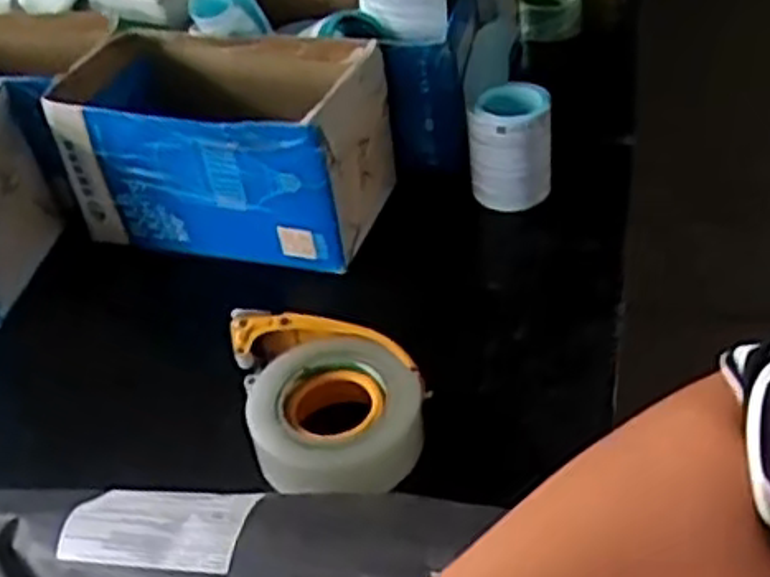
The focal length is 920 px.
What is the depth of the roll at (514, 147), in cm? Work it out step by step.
Opposite edges: (509, 82), (509, 213)
Real size ~ 13.4 cm
Size in pixels = 213 - 82 = 131 px
Depth = focal length * real size / size in pixels = 920 * 13.4 / 131 = 94.1 cm
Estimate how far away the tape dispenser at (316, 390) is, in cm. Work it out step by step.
Opposite edges: (245, 396), (426, 396)
Real size ~ 13.6 cm
Size in pixels = 426 - 245 = 181 px
Depth = focal length * real size / size in pixels = 920 * 13.6 / 181 = 69.1 cm
